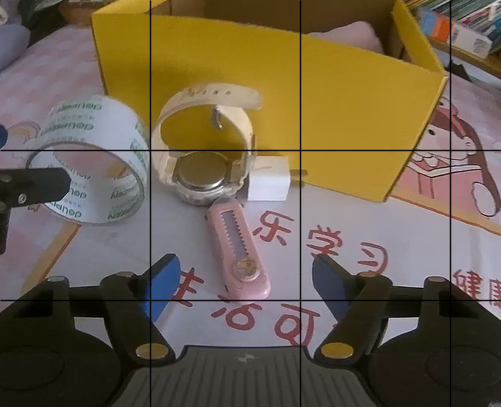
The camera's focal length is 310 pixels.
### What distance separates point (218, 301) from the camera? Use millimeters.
185

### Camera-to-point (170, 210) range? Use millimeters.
222

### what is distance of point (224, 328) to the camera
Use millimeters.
175

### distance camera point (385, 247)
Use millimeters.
215

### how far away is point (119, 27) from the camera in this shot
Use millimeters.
176

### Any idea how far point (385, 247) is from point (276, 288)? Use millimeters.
87

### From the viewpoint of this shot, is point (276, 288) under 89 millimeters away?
No.

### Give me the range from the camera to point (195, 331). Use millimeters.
172

